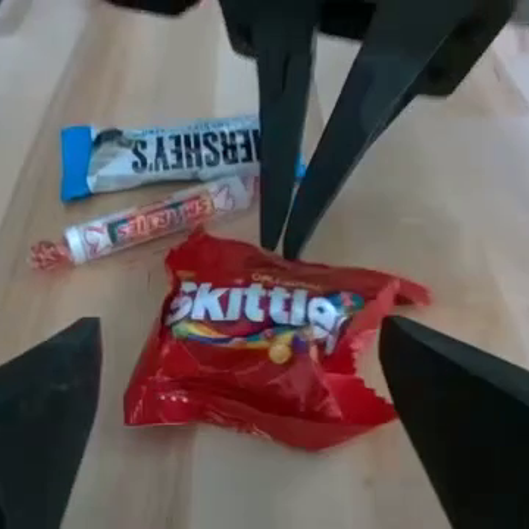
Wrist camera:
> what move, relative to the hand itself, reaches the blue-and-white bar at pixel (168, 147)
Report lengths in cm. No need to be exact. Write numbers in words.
Left by two centimetres; up by three centimetres; forward by eight centimetres.
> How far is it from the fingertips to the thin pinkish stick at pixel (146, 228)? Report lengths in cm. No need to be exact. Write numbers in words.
Six centimetres.
